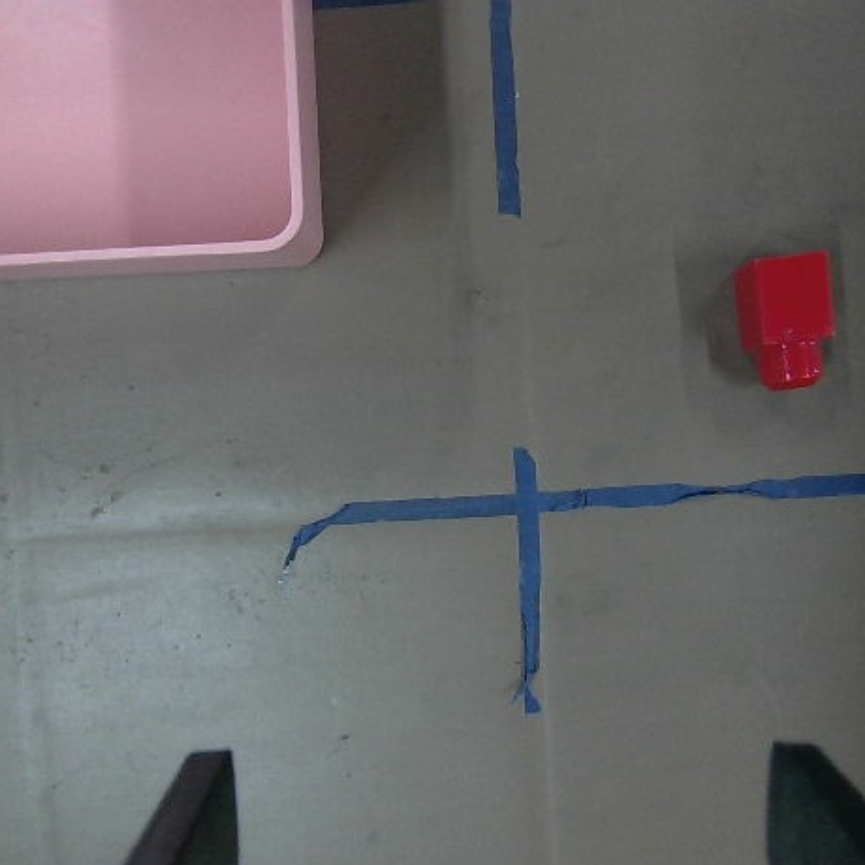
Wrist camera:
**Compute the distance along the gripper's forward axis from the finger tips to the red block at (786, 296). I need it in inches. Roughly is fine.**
9 in

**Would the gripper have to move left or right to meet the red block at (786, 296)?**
right

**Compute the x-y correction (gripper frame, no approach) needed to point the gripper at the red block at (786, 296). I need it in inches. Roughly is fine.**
right: 5 in; up: 4 in

